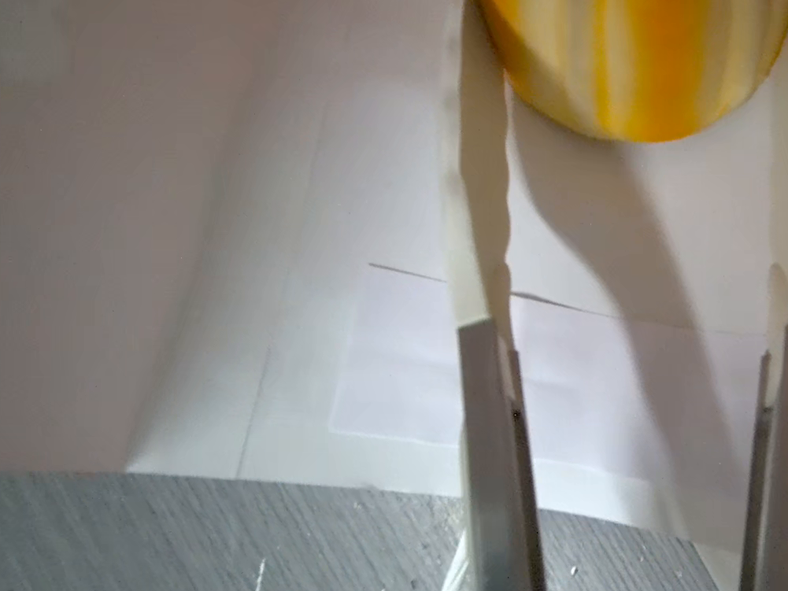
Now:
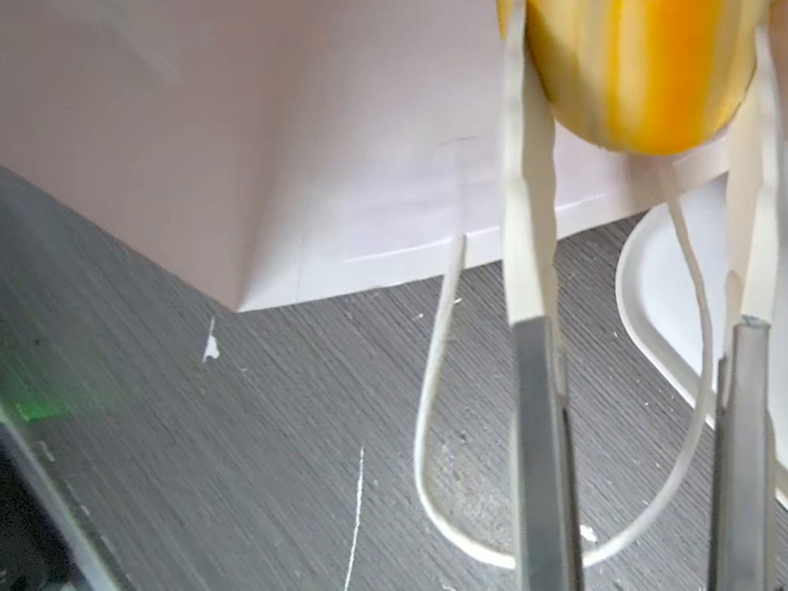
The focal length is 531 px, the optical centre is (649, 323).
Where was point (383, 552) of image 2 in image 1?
out of view
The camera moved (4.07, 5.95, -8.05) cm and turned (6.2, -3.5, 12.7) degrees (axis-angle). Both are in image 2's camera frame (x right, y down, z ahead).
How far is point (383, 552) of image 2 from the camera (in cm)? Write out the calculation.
Match in image 1: out of view, so can't triangulate
Depth ~ 23.9 cm
